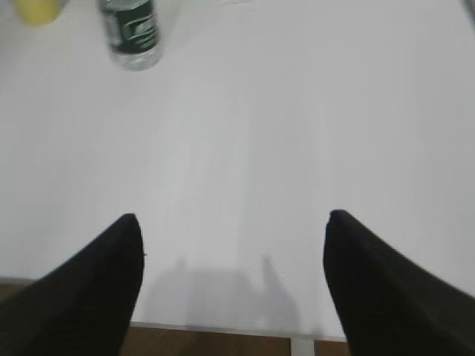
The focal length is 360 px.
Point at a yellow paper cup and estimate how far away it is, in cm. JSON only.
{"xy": [37, 12], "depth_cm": 44.5}
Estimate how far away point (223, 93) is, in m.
0.396
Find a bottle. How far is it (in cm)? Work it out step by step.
Pixel: (132, 31)
Endpoints: (107, 37), (157, 28)
Size in the image = sqrt((157 - 107)^2 + (37 - 28)^2) = 51 px
Physical size ≈ 5.4 cm
Distance from the camera = focal length * physical size / size in the image = 360 * 5.4 / 51 = 38.1 cm
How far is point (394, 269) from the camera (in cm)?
8.3
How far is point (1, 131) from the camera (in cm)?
36.2
